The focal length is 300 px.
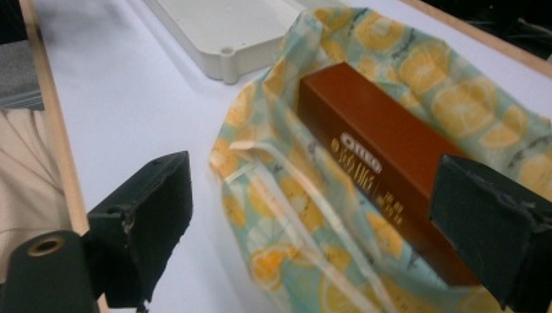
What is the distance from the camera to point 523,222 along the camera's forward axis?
0.061 m

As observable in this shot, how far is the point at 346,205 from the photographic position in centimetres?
15.9

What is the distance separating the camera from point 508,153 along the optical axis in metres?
0.197

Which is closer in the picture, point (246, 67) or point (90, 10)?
point (246, 67)

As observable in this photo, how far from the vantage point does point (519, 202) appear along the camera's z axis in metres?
0.064

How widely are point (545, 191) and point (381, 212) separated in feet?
0.317

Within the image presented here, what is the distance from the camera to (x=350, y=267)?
0.614 feet

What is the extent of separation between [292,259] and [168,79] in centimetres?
24.6

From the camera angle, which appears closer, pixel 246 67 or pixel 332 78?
pixel 332 78

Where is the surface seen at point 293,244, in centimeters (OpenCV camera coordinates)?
(1.2, 5.7, 19.4)

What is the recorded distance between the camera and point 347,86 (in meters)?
0.241

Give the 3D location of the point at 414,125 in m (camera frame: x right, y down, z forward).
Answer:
(0.100, -0.022, 0.215)

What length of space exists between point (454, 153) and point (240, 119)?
0.574 ft

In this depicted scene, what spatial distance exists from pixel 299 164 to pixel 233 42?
0.229m

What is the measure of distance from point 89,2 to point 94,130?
0.286 meters

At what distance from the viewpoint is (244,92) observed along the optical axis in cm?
28.5

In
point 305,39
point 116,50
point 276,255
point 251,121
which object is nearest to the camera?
point 276,255

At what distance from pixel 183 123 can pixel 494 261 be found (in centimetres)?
26.8

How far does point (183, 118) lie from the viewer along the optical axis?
295mm

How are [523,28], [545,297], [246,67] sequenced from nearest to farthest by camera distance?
[545,297] < [246,67] < [523,28]

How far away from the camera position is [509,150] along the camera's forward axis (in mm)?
197

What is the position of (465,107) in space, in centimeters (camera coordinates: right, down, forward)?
(14.6, -3.8, 22.7)

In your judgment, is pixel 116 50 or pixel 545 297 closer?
pixel 545 297
